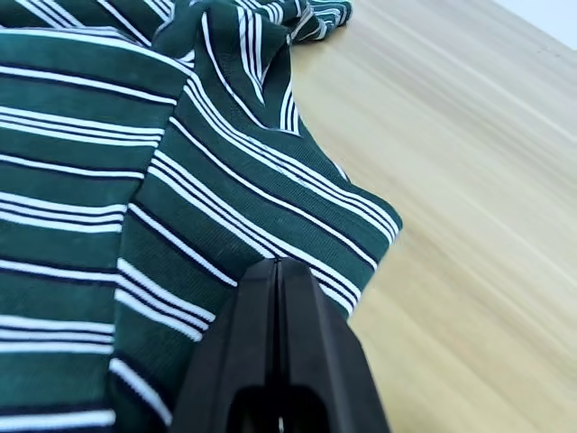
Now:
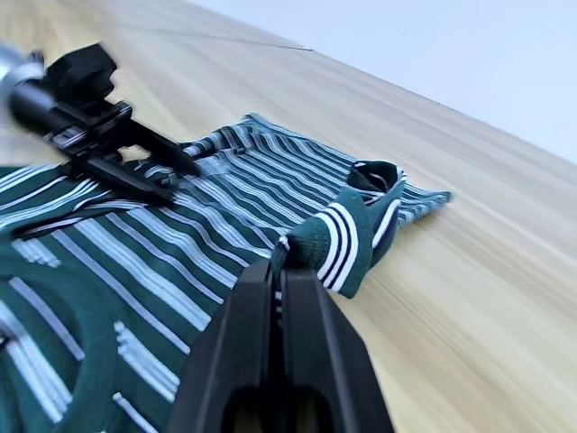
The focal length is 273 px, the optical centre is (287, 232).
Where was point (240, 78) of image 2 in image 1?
out of view
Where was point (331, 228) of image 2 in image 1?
moved
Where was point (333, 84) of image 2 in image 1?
out of view
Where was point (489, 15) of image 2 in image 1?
out of view
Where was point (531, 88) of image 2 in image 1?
out of view
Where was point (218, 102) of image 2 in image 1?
out of view
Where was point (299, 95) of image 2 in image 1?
out of view
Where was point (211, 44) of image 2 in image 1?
out of view
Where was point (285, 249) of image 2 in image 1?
on the gripper
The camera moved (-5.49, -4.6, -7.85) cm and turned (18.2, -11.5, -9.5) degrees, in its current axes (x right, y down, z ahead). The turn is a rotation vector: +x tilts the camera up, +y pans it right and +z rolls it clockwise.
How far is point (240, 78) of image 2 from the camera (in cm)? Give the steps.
In image 1: out of view, so can't triangulate
Depth ≈ 49.1 cm
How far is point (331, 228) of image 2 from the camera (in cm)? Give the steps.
In image 1: it moved, so can't triangulate
Depth ≈ 10.8 cm
